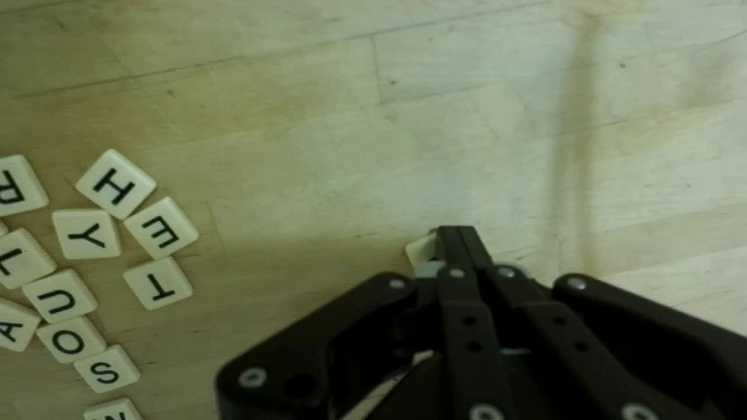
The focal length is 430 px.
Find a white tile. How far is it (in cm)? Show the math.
Location: (115, 182)
Edges: (100, 206), (132, 163)
Span in the image = sqrt((132 - 100)^2 + (206 - 163)^2) = 54 px
True span ≈ 1.9 cm
Depth = focal length * true span / span in the image = 430 * 1.9 / 54 = 15.1 cm
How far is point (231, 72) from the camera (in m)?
0.140
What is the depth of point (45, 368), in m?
0.177
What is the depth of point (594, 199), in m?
0.175
